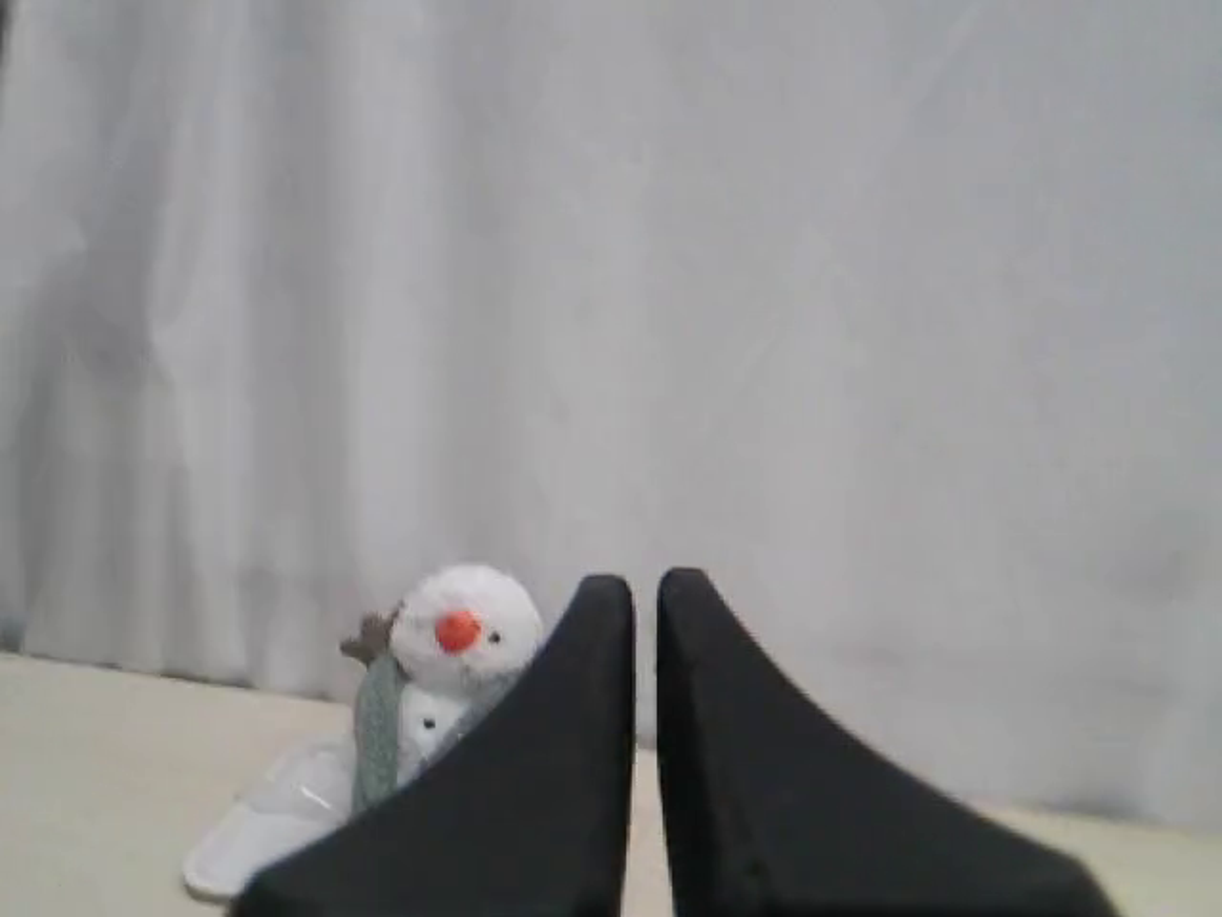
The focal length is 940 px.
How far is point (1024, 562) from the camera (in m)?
0.744
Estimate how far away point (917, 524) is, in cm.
75.7
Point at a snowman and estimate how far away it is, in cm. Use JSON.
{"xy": [464, 631], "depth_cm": 67.0}
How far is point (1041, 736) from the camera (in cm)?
76.3
